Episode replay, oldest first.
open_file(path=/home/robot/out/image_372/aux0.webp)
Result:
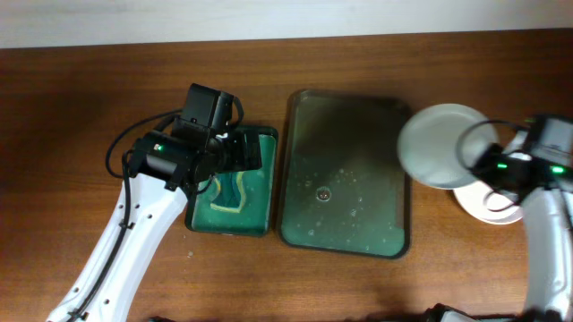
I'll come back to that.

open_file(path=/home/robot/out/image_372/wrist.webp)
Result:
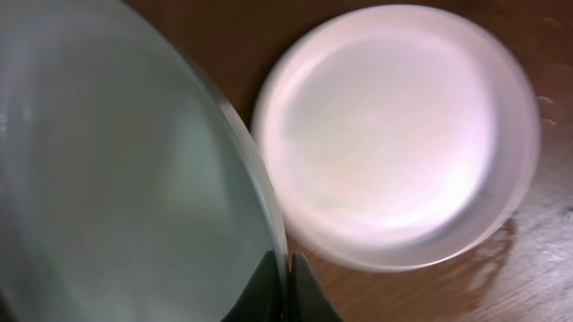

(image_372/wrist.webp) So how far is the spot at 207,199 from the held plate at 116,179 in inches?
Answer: 1.8 inches.
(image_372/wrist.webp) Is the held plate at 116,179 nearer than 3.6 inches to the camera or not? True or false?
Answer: False.
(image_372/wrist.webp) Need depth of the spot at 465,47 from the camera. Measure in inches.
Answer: 8.5 inches.
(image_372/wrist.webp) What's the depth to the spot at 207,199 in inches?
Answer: 4.2 inches.
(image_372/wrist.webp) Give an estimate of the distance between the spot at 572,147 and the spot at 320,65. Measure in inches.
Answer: 7.5 inches.
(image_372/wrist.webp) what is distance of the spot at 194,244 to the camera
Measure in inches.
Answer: 4.7 inches.
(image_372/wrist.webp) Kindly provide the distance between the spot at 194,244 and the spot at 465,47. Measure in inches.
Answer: 9.1 inches.
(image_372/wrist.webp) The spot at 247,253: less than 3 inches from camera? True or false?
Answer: False.
